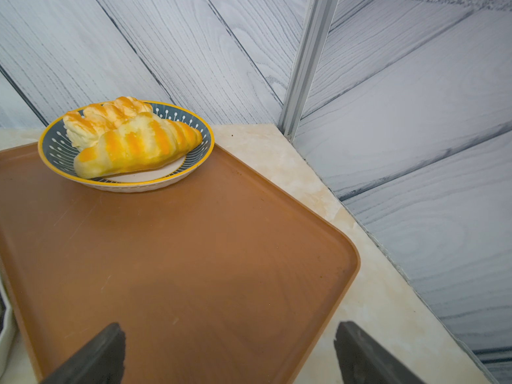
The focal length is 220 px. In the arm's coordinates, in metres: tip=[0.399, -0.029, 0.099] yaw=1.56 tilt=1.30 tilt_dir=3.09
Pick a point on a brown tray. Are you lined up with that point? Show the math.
Brown tray: at (220, 272)
Where the gripper would land if it went straight down: (218, 376)
Offset right in the image ≈ -0.003 m
Offset up in the image ≈ 0.074 m
Image right, in the arm's axes = (cos(yaw), sin(yaw)) = (cos(1.56), sin(1.56)) = (0.011, 1.000)
Image up, in the arm's axes = (-sin(yaw), cos(yaw)) = (-1.000, 0.011)
Move = offset right × image right + offset up × image up = -0.003 × (0.011, 1.000) + 0.074 × (-1.000, 0.011) = (-0.074, -0.002) m
New position = tip + move = (0.399, -0.029) + (-0.074, -0.002) = (0.325, -0.031) m
Length of the move = √((-0.074)² + (-0.002)²) = 0.074 m
Lined up (within 0.02 m)? 0.074 ≥ 0.02, so no
